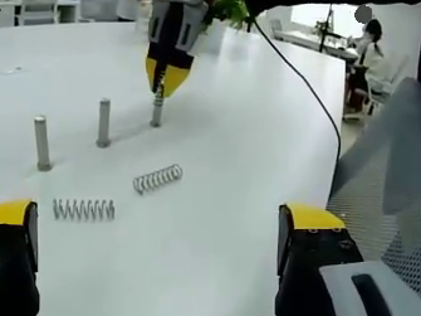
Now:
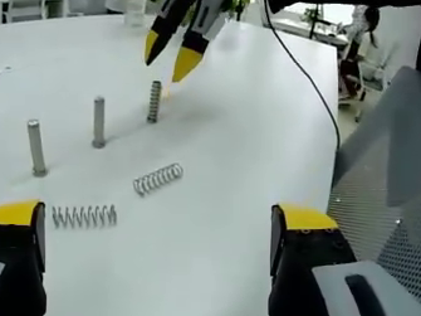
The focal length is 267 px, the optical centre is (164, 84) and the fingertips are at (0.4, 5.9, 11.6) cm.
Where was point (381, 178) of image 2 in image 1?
[379, 186]
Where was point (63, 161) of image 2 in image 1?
[67, 158]
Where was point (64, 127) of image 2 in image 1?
[70, 124]
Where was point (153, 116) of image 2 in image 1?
[157, 120]
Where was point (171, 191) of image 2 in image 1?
[171, 191]
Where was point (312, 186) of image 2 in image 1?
[311, 193]
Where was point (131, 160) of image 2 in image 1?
[133, 160]
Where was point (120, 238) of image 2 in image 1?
[120, 234]
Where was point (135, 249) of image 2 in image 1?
[131, 244]
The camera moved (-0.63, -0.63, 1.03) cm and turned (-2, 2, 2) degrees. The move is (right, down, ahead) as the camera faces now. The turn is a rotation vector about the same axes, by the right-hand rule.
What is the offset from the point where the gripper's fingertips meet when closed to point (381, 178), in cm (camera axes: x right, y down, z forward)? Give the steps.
Same point in image 1: (379, 186)
Lens distortion: too large to triangulate
Estimated depth ≈ 20.6 cm
Right of the camera ≈ 23.9 cm
Down from the camera ≈ 10.3 cm
From the fingertips = (right, down, depth) - fingertips = (23.9, 10.3, 20.6) - (0.4, 5.9, 11.6) = (23.5, 4.4, 9.0) cm
Is that point where the fingertips would close? no
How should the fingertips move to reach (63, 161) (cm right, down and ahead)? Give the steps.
Same point in image 1: (67, 158)
Lens distortion: too large to triangulate
Estimated depth ≈ 25.8 cm
Right of the camera ≈ -10.6 cm
Down from the camera ≈ 8.1 cm
From the fingertips = (right, down, depth) - fingertips = (-10.6, 8.1, 25.8) - (0.4, 5.9, 11.6) = (-11.0, 2.2, 14.2) cm
Is that point where the fingertips would close? no
